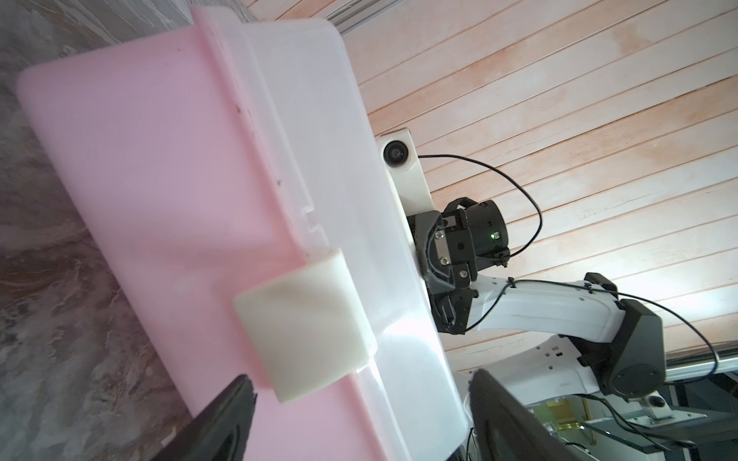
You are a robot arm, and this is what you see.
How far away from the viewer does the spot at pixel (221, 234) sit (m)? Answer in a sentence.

The spot at pixel (221, 234) sits 0.105 metres from the camera.

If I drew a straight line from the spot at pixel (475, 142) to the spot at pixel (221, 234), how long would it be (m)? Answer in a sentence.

The distance from the spot at pixel (475, 142) to the spot at pixel (221, 234) is 0.699 metres.

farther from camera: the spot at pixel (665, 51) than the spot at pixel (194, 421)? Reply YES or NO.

YES

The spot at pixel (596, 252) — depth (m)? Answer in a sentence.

The scene depth at the spot at pixel (596, 252) is 0.654 metres.

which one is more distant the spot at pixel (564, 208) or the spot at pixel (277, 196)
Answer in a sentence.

Of the spot at pixel (564, 208) and the spot at pixel (277, 196), the one with the larger depth is the spot at pixel (564, 208).

